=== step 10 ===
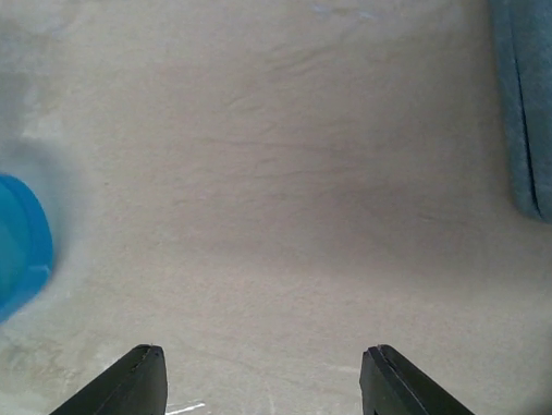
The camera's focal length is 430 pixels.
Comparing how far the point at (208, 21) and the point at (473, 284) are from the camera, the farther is the point at (208, 21).
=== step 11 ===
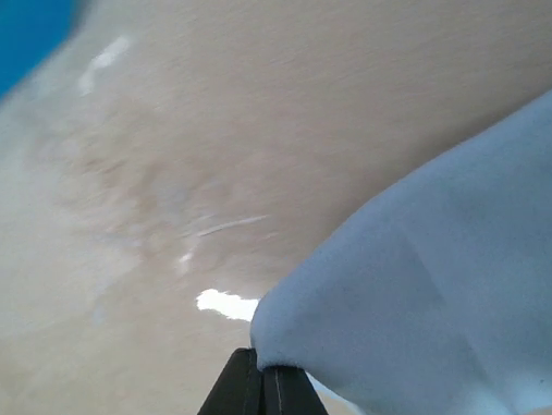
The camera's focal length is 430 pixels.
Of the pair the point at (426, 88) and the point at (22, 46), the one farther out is the point at (22, 46).
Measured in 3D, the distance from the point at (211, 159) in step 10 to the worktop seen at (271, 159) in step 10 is 2.4 cm.
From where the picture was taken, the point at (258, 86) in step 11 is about 11.8 cm away.
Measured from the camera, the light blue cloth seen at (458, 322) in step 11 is 10.2 cm away.
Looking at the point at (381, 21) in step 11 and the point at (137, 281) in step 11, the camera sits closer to the point at (381, 21) in step 11.
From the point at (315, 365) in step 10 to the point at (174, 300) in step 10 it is 6.0 cm.
